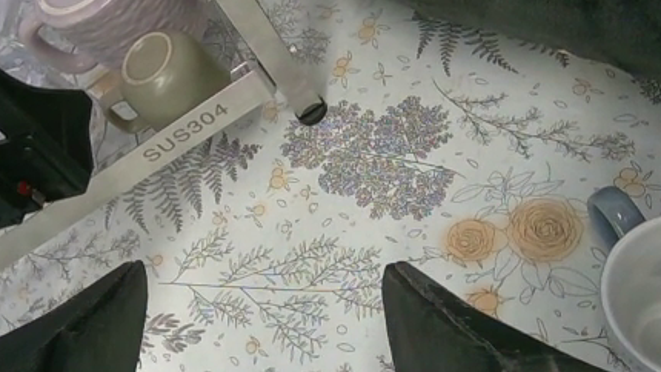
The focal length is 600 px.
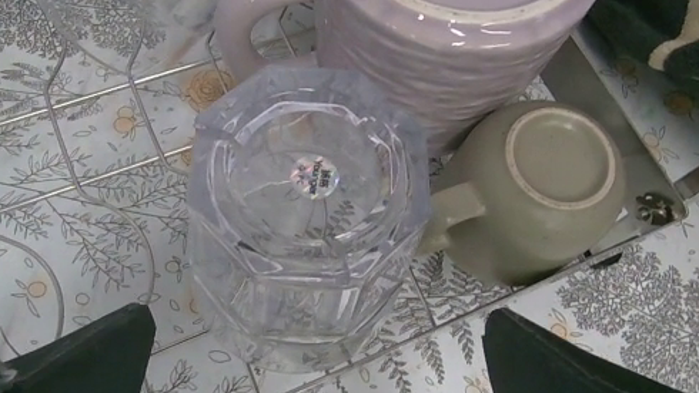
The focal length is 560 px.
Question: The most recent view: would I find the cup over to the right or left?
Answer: right

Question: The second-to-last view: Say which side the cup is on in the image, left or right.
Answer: left

